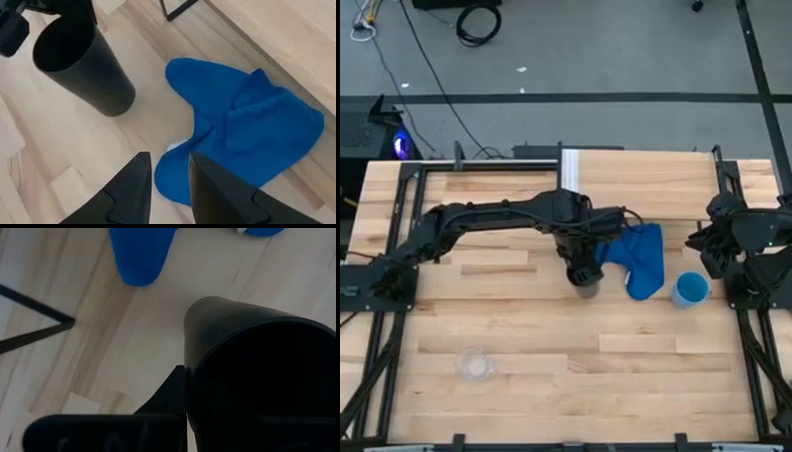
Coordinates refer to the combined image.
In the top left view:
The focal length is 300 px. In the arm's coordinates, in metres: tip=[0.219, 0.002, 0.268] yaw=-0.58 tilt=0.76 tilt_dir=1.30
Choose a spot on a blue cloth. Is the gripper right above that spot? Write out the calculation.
Blue cloth: pixel (240, 128)
Spot straight below the gripper: (219, 205)
Error right in the image ≈ 0.034 m
Error up in the image ≈ 0.089 m
Image right, in the arm's axes = (cos(yaw), sin(yaw)) = (cos(-0.58), sin(-0.58)) = (0.836, -0.548)
Image up, in the arm's axes = (-sin(yaw), cos(yaw)) = (0.548, 0.836)
Move = error right · image right + error up · image up = 0.034 · (0.836, -0.548) + 0.089 · (0.548, 0.836) = (0.077, 0.056) m
Target = tip + move = (0.219, 0.002) + (0.077, 0.056) = (0.296, 0.058) m
Length of the move = √(0.077² + 0.056²) = 0.095 m
Lined up (within 0.02 m)? 0.095 ≥ 0.02, so no
